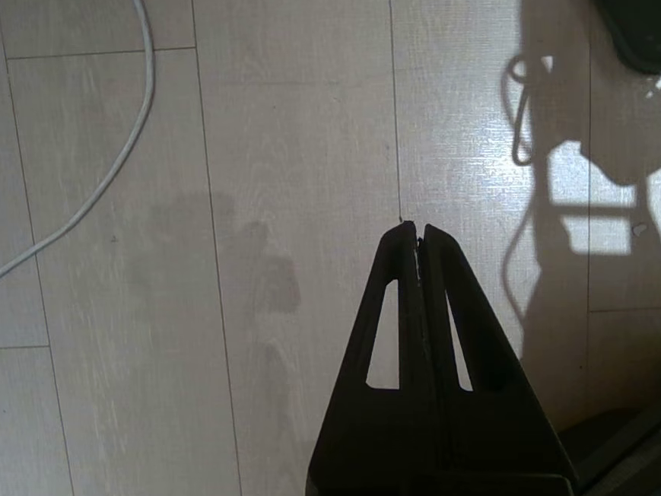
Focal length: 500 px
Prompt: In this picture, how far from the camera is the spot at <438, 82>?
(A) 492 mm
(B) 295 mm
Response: A

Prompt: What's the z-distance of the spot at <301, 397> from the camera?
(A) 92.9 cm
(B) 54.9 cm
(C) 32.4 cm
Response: B

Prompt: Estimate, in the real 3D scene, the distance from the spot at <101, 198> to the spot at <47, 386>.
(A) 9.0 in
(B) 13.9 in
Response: A

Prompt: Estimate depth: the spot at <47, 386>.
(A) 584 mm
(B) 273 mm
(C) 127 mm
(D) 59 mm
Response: A

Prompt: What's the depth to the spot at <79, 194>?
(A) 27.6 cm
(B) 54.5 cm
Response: B

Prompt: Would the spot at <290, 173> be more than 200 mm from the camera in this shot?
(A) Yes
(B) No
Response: A

